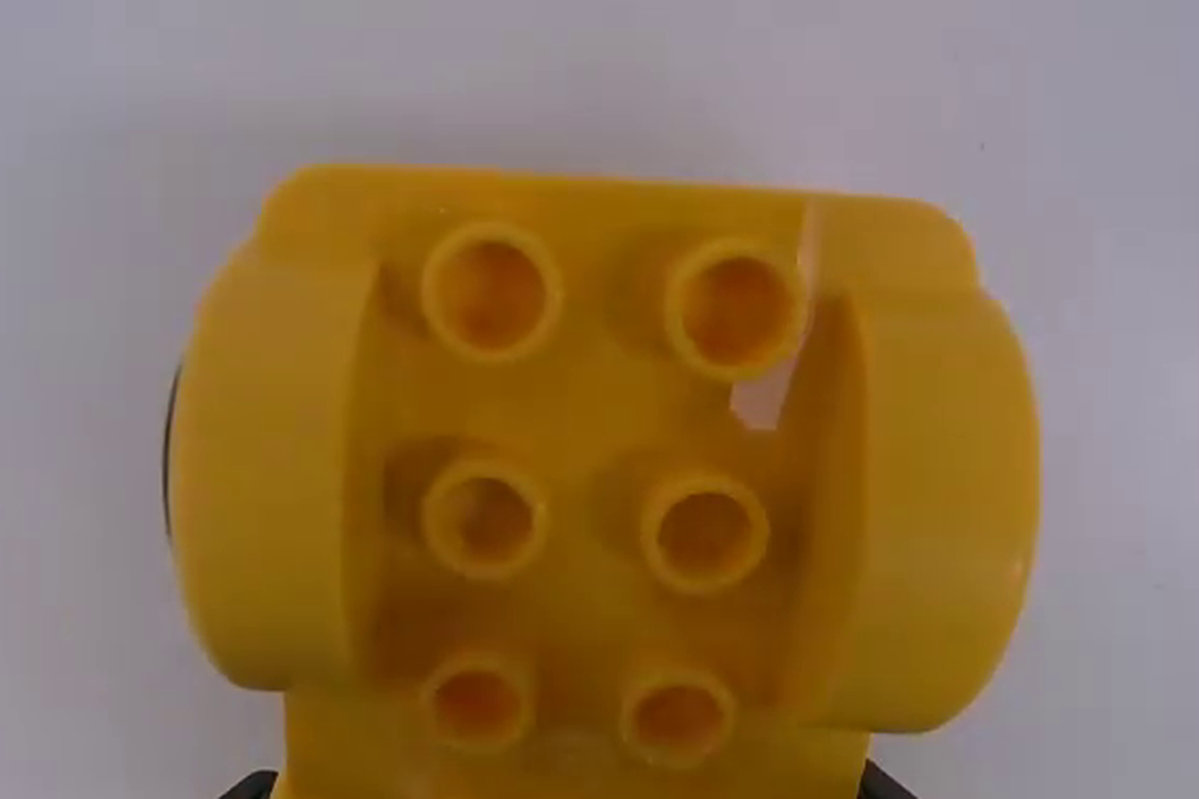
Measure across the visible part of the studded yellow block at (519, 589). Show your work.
True size ≈ 6.0 cm
Opposite edges: (183, 589), (1025, 589)
Size in the image = 1025 - 183 = 842 px
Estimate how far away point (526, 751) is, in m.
0.074
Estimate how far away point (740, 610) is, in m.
0.068
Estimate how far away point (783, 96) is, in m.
0.093
